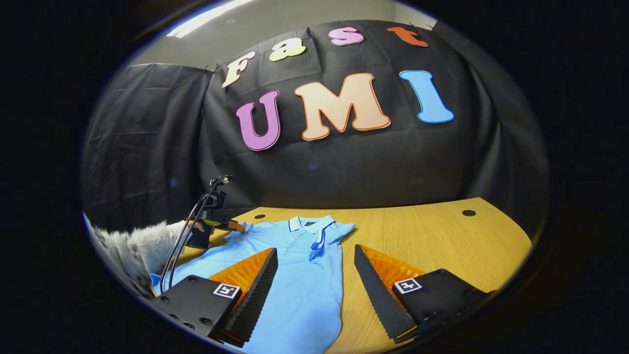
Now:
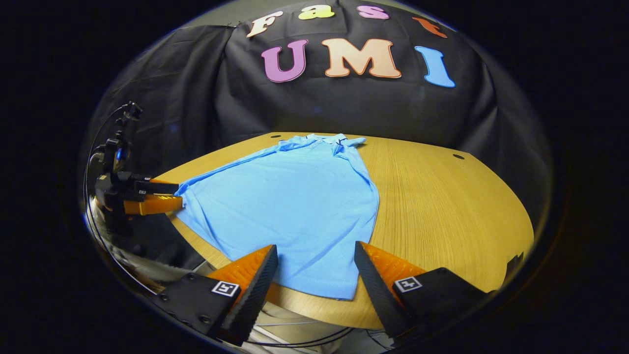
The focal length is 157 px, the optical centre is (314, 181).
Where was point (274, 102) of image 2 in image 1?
[255, 174]
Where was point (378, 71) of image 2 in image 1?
[362, 122]
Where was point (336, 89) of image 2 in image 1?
[317, 156]
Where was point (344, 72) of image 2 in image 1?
[323, 132]
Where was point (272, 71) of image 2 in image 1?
[248, 135]
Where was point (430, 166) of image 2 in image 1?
[435, 257]
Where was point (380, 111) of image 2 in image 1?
[372, 176]
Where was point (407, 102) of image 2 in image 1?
[403, 157]
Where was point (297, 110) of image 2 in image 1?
[280, 184]
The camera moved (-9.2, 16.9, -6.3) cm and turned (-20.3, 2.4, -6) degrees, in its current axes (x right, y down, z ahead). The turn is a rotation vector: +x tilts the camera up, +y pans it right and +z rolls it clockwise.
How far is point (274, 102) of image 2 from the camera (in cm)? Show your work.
In image 1: (255, 174)
Lens distortion: too large to triangulate
Estimated depth ≈ 75.3 cm
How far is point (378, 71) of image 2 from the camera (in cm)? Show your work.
In image 1: (362, 122)
Lens distortion: too large to triangulate
Estimated depth ≈ 50.8 cm
